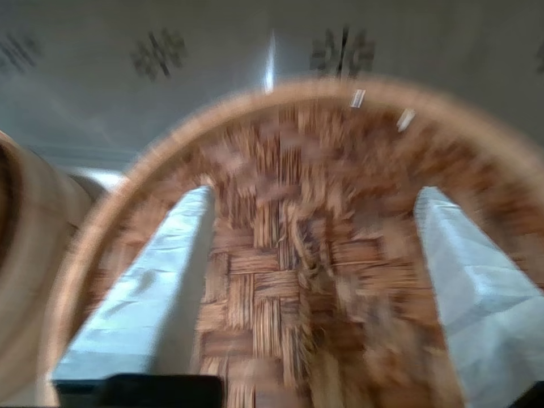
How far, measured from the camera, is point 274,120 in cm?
21.5

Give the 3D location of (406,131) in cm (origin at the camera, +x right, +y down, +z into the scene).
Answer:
(7.4, -3.9, 19.7)

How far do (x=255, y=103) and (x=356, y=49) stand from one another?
0.28 meters

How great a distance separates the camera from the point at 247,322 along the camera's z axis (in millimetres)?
174

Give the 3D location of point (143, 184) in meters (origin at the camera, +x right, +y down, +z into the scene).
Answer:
(-0.073, -0.011, 0.212)

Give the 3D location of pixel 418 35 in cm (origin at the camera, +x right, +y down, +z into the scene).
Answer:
(17.3, -19.9, 42.5)

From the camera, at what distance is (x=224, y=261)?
0.19 meters

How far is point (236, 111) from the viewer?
8.51 inches

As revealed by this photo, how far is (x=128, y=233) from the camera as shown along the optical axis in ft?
0.67

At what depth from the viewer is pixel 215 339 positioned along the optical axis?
17.3cm

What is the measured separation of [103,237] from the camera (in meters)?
0.20

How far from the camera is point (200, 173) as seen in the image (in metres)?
0.22

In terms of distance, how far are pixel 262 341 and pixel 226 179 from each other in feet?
0.30

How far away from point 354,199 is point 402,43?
322mm

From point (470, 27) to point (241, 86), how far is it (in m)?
0.28

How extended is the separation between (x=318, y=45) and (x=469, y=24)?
6.96 inches

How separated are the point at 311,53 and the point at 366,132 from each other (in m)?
0.29

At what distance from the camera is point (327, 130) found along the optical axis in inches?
8.09
